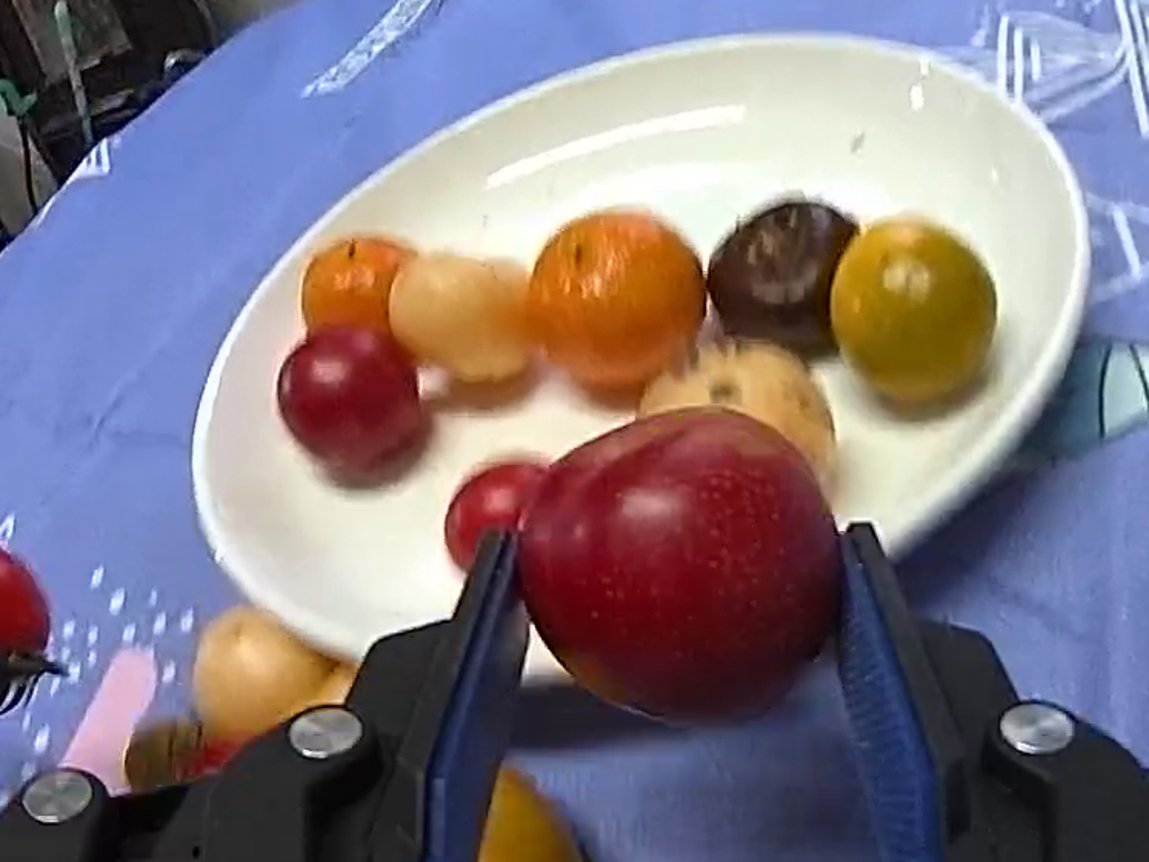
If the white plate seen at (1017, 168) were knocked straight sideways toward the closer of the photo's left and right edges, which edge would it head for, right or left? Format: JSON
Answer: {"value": "right"}
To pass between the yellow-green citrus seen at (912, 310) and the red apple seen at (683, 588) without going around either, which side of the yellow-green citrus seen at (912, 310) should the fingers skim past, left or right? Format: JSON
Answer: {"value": "left"}
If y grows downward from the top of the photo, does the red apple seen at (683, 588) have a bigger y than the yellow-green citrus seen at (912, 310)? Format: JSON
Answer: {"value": "yes"}
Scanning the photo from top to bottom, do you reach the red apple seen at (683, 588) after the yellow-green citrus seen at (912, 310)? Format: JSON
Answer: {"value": "yes"}
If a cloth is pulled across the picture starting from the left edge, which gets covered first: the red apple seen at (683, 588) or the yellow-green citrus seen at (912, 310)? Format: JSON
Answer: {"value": "the red apple"}
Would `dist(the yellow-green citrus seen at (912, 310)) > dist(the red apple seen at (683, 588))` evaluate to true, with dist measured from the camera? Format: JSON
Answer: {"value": "yes"}
